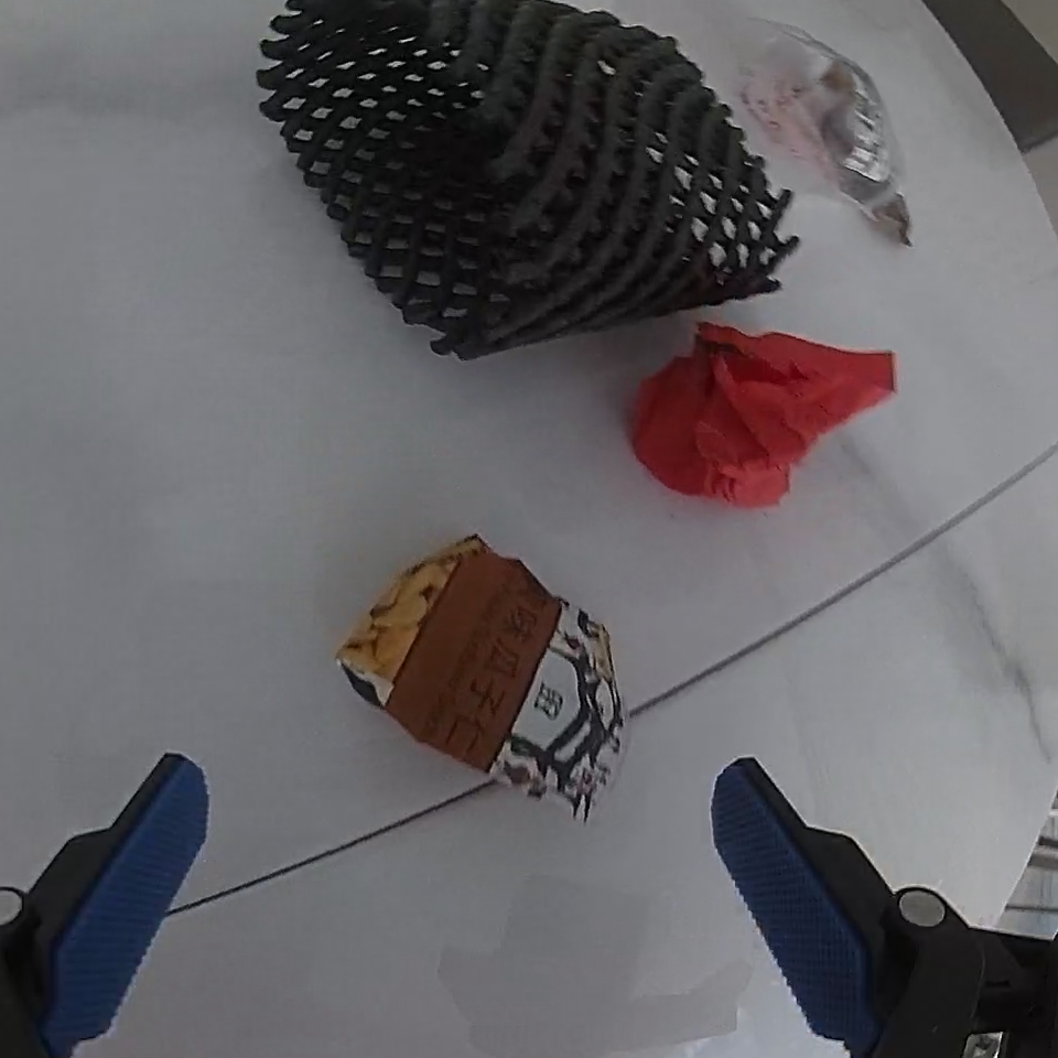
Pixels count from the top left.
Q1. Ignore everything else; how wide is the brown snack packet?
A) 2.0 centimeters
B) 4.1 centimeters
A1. B

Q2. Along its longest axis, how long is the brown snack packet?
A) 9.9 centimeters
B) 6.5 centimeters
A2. B

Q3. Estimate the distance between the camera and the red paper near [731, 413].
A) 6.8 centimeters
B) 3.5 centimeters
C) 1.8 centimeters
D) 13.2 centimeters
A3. D

